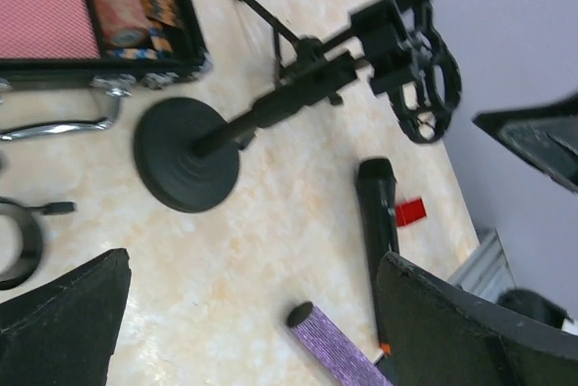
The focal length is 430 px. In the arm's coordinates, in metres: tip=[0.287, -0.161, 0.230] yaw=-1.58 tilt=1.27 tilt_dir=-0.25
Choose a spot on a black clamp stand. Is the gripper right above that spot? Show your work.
Black clamp stand: pixel (187, 143)
Where the gripper would land: (69, 307)
Offset right in the image ≈ 0.079 m
Offset up in the image ≈ 0.148 m
Image right, in the arm's axes = (cos(yaw), sin(yaw)) = (cos(-1.58), sin(-1.58)) = (-0.009, -1.000)
Image up, in the arm's axes = (-sin(yaw), cos(yaw)) = (1.000, -0.009)
Move = offset right * image right + offset up * image up = 0.079 * (-0.009, -1.000) + 0.148 * (1.000, -0.009) = (0.147, -0.080) m
Target = tip + move = (0.287, -0.161) + (0.147, -0.080) = (0.434, -0.241) m
Length of the move = sqrt(0.147^2 + (-0.080)^2) = 0.167 m
Lined up (within 0.02 m)? 0.167 >= 0.02, so no
